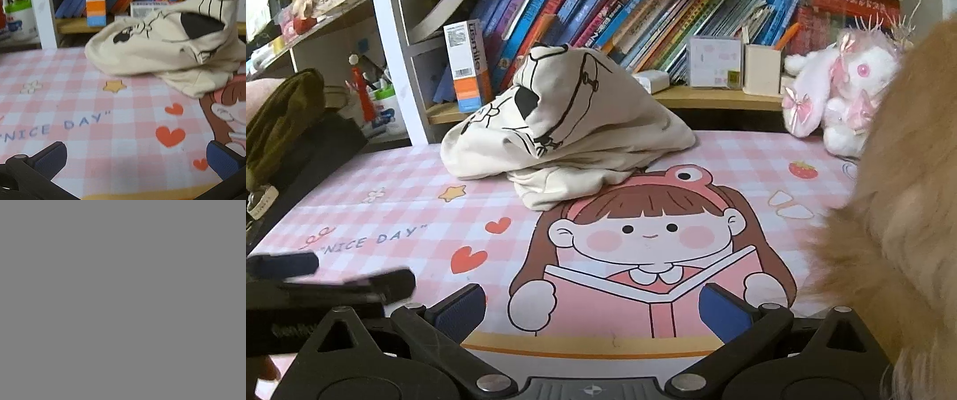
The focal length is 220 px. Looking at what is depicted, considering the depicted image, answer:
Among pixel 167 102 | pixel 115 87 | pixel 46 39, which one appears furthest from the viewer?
pixel 46 39

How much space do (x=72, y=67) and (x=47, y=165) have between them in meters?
0.29

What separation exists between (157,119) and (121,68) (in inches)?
4.33

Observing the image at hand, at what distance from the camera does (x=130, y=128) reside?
24.7 centimetres

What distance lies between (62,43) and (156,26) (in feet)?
0.84

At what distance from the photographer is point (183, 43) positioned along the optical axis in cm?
27.3

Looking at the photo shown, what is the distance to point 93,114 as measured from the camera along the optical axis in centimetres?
27.1

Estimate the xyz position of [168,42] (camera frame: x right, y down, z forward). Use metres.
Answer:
(0.061, -0.079, 0.282)

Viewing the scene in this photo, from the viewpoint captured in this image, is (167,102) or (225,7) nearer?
(225,7)

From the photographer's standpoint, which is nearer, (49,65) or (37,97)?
(37,97)

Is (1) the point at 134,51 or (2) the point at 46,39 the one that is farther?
(2) the point at 46,39

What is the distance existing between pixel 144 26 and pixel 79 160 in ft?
0.71

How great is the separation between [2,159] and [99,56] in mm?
225

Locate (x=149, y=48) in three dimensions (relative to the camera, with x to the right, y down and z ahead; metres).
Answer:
(0.036, -0.072, 0.295)

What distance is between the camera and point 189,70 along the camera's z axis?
0.30m

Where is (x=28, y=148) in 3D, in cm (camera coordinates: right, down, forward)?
(-10.9, 5.6, 22.9)

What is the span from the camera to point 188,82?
30.3 centimetres

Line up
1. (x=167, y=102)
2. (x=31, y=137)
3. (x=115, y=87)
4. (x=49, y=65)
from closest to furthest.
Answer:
(x=31, y=137) → (x=167, y=102) → (x=115, y=87) → (x=49, y=65)

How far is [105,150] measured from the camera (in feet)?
0.73

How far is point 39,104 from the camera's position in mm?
295

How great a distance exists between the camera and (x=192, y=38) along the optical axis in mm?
266

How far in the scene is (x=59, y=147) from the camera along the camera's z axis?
0.13 metres

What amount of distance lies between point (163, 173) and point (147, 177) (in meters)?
0.02
